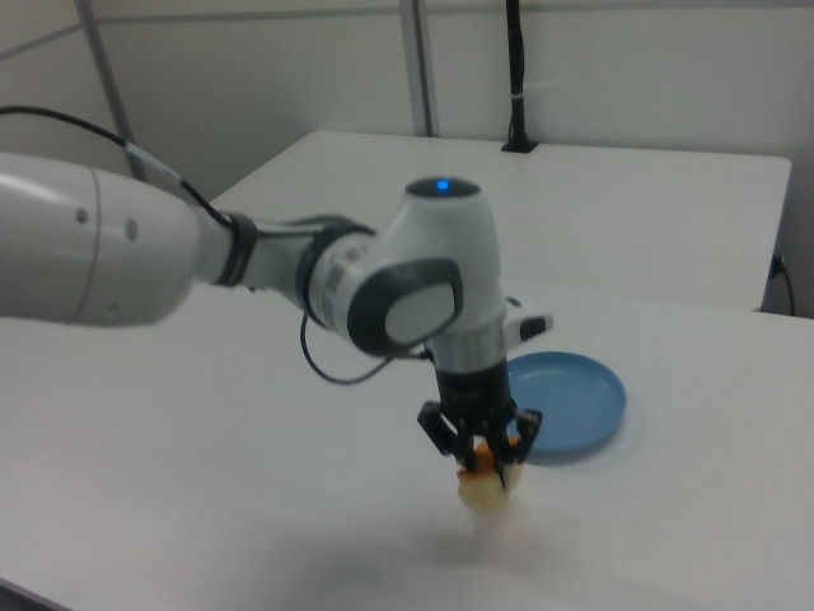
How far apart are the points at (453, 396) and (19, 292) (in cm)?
42.3
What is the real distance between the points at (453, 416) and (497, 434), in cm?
5.0
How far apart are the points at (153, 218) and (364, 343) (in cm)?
21.5
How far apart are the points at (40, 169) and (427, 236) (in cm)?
30.7
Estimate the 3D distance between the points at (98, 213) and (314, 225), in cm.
26.5
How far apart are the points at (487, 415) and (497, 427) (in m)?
0.017
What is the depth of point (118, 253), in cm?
50.1
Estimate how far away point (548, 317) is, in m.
0.770
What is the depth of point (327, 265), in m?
0.684
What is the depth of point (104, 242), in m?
0.495
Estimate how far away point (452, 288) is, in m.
0.670
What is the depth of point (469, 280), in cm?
69.5
